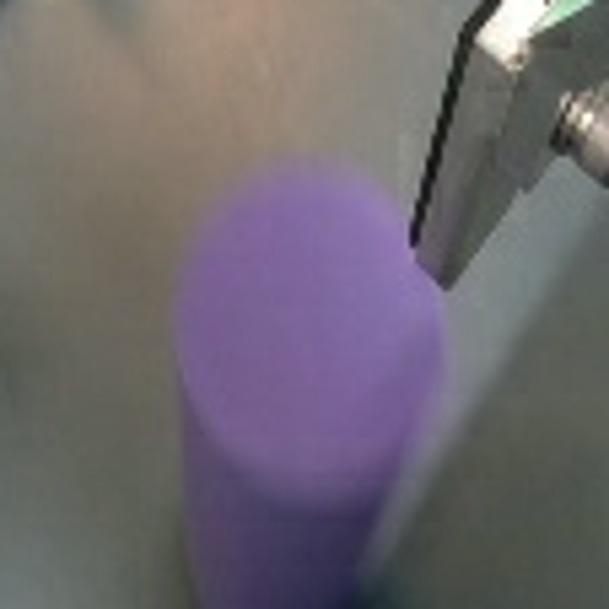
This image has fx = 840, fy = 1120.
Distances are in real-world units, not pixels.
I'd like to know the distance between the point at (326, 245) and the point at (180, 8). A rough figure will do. Straight line: 0.18 meters.
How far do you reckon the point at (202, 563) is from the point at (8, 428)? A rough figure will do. Around 0.08 meters.
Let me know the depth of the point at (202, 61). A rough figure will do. Roughly 0.30 meters from the viewpoint.
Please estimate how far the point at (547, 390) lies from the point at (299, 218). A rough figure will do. approx 0.11 meters
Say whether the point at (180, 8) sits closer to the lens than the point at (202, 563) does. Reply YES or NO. NO
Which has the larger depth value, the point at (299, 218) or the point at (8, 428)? the point at (8, 428)
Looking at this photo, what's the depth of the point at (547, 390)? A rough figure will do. Depth: 0.24 meters.
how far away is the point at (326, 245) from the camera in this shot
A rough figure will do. It's about 0.16 meters away.
